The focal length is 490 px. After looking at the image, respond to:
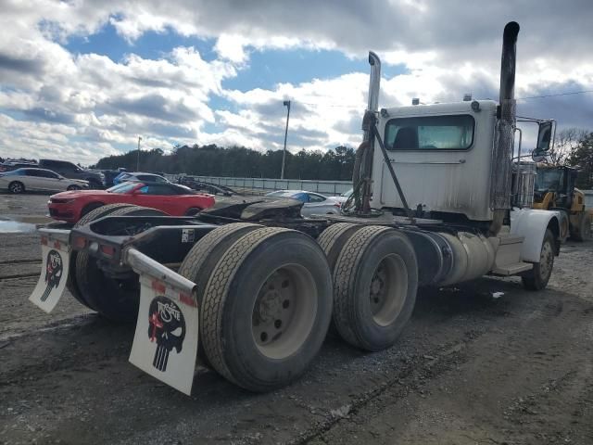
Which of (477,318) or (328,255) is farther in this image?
(477,318)

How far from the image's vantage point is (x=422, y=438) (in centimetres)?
296

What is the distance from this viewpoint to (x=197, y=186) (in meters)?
25.8

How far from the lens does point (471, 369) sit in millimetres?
4160

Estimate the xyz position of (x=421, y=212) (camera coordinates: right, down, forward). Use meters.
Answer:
(1.76, -0.14, 6.85)

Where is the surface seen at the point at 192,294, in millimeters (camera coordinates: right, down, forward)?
(-598, 412, 2783)

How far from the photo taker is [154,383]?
3.47 m

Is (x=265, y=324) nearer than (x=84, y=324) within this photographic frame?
Yes

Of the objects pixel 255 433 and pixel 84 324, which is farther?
pixel 84 324

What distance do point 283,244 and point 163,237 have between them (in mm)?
997

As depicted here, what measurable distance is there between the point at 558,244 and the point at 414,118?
3.71 meters

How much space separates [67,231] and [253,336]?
1893 mm

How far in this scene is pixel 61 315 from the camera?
493 cm

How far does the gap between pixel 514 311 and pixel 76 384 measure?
5297 mm

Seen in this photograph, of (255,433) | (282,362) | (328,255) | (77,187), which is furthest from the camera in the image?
(77,187)

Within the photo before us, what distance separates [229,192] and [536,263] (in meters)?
10.5

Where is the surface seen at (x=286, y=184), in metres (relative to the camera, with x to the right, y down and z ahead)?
(-0.91, -3.59, 45.38)

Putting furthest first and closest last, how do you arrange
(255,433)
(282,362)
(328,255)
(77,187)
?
(77,187)
(328,255)
(282,362)
(255,433)

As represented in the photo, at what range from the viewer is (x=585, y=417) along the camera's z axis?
3.38 metres

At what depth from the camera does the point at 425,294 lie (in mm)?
7102

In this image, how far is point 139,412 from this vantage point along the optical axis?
304cm

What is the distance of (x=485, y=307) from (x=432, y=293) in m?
0.85

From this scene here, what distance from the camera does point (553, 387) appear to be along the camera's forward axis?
12.7 feet
